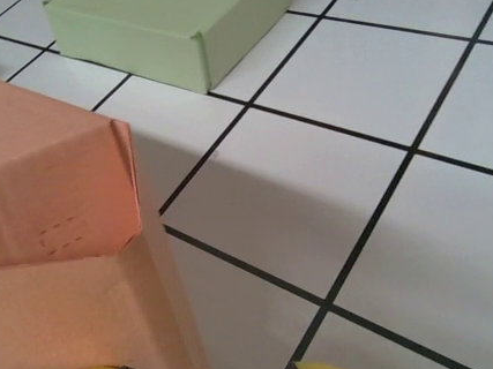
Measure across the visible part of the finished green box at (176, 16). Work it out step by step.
Real size ~ 16.7 cm
Edge pixels: (45, 5), (271, 25)
Size in pixels = sqrt((271 - 45)**2 + (25 - 5)**2) = 227 px
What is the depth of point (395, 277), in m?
0.20
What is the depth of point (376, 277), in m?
0.20
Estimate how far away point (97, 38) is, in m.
0.33
